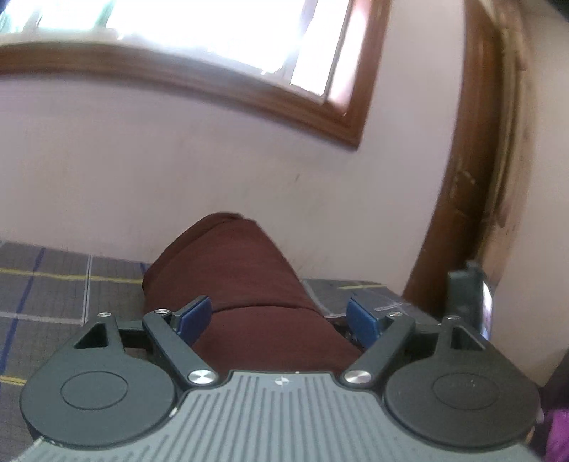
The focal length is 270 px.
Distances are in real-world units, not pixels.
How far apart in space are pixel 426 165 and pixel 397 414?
0.881 m

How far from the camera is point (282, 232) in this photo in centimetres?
60.5

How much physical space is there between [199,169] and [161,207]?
103mm

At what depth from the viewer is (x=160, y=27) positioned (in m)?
0.372

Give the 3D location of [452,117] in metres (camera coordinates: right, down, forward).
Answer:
(0.626, -0.440, 0.735)

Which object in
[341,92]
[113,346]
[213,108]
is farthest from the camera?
[341,92]

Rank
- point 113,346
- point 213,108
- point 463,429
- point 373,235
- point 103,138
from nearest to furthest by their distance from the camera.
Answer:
point 463,429, point 113,346, point 103,138, point 213,108, point 373,235

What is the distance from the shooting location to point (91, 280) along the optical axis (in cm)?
35.2

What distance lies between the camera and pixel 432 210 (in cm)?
83.4

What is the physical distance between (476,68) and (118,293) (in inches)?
53.91

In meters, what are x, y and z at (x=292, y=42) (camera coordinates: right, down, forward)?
(0.029, -0.459, 0.493)

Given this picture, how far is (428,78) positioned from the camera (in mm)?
639

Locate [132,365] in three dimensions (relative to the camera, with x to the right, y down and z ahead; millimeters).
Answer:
(-41, 35, 59)

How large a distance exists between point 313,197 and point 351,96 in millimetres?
266

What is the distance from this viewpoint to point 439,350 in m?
0.066

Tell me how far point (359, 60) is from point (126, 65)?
0.523 m

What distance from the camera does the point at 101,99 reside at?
13.55 inches

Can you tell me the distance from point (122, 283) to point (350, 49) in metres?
0.733

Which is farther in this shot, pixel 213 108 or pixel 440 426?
pixel 213 108

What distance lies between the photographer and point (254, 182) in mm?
538

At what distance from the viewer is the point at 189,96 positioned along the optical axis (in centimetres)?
42.0

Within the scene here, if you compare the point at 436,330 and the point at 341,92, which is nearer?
the point at 436,330

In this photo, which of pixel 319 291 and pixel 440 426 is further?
pixel 319 291
